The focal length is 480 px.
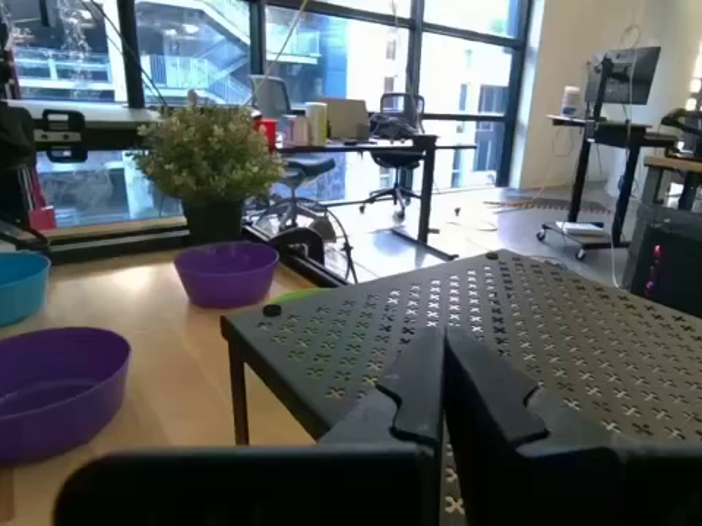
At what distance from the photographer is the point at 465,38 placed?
4.411m

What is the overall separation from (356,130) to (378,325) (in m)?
2.764

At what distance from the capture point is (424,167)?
10.635ft

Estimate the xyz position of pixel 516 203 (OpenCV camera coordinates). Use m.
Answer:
(1.708, -0.607, 4.706)

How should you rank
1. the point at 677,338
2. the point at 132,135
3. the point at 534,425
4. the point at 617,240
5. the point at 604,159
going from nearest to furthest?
the point at 534,425 → the point at 677,338 → the point at 132,135 → the point at 617,240 → the point at 604,159

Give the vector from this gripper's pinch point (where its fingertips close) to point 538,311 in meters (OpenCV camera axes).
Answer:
(0.083, 0.009, 0.147)

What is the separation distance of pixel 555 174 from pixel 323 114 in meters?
3.605

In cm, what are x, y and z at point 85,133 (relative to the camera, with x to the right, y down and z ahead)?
(-29.2, -14.4, 55.6)

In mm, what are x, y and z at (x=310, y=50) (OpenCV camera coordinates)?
(-304, -1664, 3747)

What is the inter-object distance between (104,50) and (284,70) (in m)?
1.199

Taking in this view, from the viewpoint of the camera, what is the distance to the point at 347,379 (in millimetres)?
194

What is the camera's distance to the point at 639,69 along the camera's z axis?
274.2 cm

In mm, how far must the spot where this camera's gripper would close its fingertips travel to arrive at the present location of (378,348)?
111

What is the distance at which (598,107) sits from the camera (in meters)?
3.008

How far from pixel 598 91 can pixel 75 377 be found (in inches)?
134.08

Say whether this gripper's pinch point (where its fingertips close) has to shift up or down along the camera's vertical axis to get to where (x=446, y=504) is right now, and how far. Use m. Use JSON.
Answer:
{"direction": "down", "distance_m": 0.055}

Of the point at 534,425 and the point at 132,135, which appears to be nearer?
the point at 534,425

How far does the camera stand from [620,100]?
2904mm

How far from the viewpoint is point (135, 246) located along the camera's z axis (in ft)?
2.387

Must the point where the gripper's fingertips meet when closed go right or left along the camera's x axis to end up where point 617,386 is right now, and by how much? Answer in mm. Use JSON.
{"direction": "right", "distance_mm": 97}

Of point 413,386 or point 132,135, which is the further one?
point 132,135

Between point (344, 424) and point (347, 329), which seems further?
point (347, 329)

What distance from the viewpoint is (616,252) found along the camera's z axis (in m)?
3.362

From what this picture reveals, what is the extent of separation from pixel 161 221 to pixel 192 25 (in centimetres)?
304.0

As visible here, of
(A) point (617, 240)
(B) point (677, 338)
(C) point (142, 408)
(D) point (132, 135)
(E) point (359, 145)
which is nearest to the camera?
(B) point (677, 338)

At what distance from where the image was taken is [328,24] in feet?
12.305

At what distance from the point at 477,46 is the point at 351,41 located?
1.417 metres
